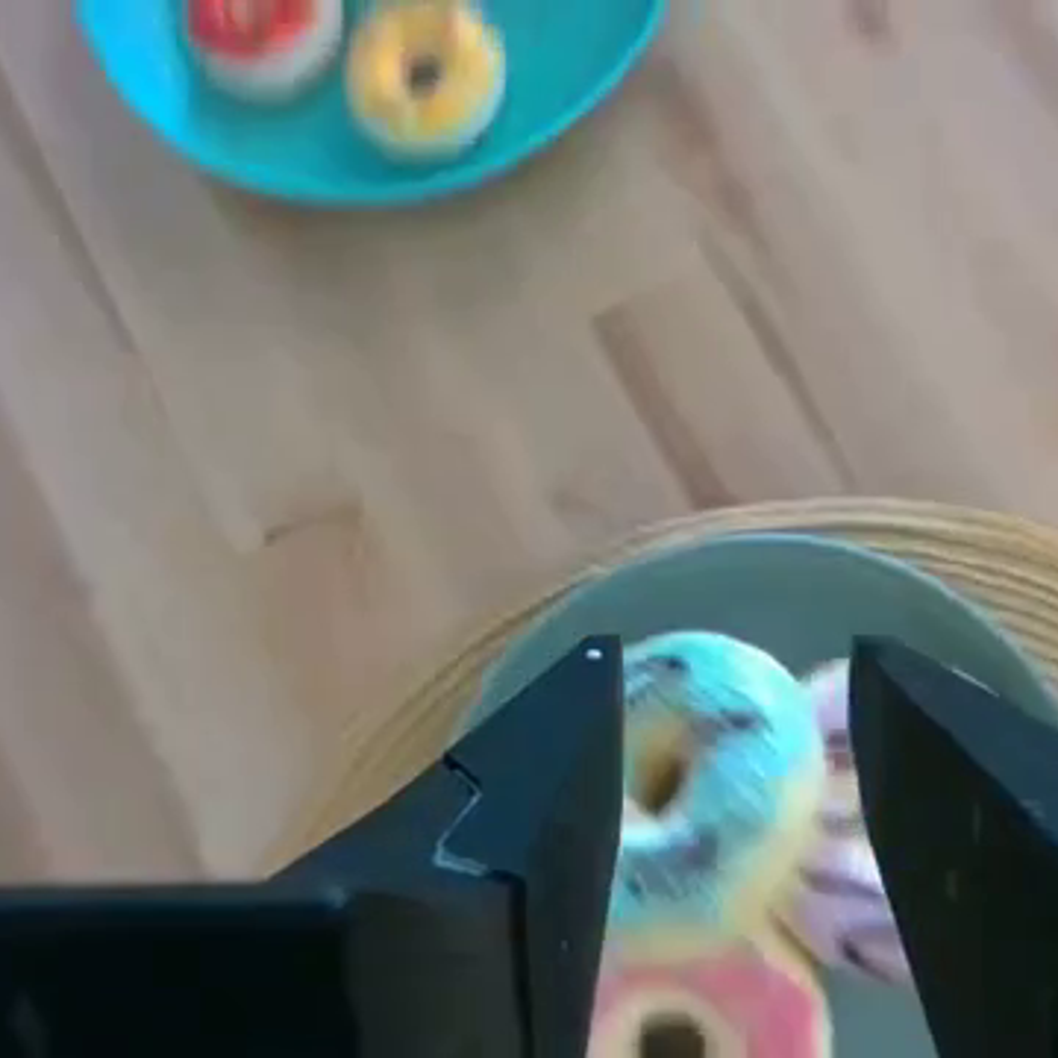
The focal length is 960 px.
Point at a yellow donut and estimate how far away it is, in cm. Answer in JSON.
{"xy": [424, 77], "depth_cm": 29.0}
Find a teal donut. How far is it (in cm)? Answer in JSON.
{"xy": [718, 715], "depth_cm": 22.9}
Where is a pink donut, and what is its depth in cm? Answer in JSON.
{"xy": [733, 1003], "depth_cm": 23.6}
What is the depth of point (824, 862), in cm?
24.2
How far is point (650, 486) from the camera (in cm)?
28.9
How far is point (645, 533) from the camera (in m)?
0.284
